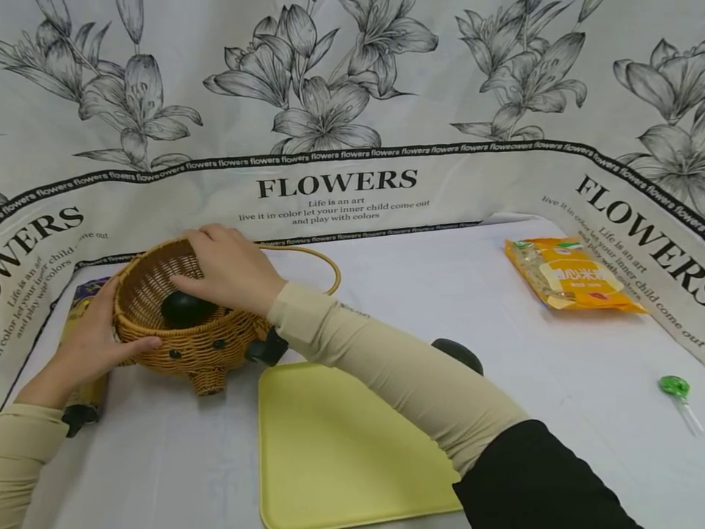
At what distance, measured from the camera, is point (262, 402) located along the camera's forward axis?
46.3 cm

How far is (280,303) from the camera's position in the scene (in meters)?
0.316

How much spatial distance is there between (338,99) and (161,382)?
54.8cm

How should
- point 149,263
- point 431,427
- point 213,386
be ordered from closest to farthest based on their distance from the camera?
point 431,427
point 213,386
point 149,263

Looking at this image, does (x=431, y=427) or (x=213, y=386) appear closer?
(x=431, y=427)

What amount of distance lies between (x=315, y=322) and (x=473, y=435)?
0.152 meters

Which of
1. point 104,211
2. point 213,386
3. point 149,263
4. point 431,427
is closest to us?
point 431,427

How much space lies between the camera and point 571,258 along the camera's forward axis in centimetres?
65.9

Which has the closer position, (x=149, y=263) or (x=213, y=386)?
(x=213, y=386)

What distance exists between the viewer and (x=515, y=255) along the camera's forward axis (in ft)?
2.301

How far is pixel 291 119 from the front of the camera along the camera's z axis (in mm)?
559

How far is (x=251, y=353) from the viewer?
0.355 meters

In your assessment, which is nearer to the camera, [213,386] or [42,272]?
[213,386]

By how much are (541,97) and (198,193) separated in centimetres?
60.5

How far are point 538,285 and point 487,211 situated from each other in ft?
0.735

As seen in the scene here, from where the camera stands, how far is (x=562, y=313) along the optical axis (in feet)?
2.025

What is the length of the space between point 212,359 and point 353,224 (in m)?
0.422

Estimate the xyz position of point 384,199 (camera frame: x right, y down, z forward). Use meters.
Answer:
(0.062, -0.144, 0.714)

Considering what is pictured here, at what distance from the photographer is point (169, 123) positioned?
50.2 cm

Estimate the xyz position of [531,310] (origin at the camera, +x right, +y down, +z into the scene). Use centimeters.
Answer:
(29.7, 8.5, 62.3)

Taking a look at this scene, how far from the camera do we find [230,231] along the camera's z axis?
388 mm

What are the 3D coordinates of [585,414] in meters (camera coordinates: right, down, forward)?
(0.302, 0.216, 0.492)

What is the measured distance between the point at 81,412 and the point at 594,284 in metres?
0.778
